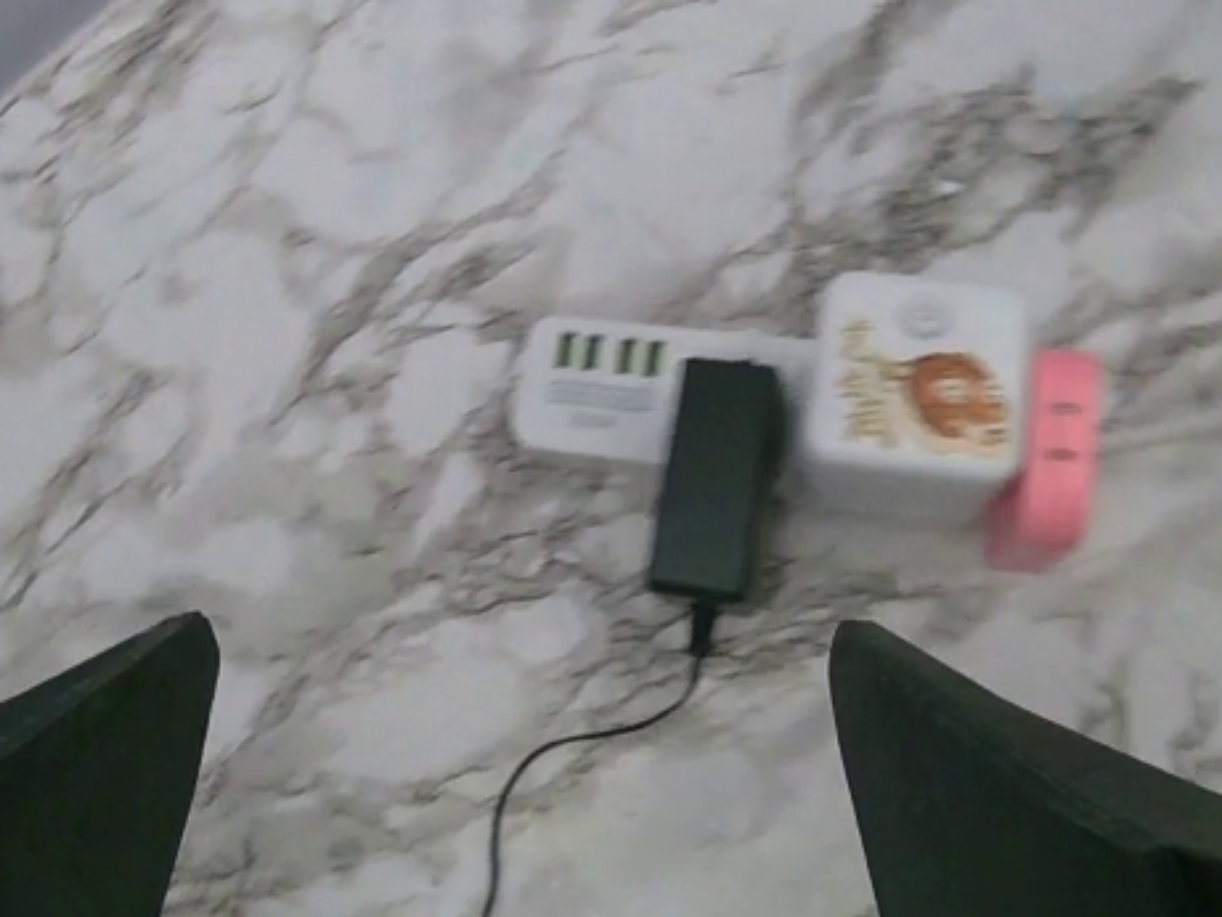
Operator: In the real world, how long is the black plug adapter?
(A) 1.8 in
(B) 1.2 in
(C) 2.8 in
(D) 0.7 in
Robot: C
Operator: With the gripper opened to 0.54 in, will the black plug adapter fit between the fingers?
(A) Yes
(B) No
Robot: B
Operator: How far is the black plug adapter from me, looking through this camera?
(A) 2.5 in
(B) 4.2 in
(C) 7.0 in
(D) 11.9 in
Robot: D
